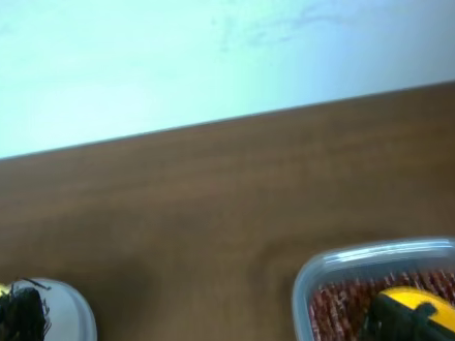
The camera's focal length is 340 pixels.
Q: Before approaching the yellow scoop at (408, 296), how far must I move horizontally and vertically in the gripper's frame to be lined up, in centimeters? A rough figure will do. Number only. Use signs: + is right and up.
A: [16, -12]
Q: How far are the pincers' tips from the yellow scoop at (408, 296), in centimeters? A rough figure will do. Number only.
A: 24
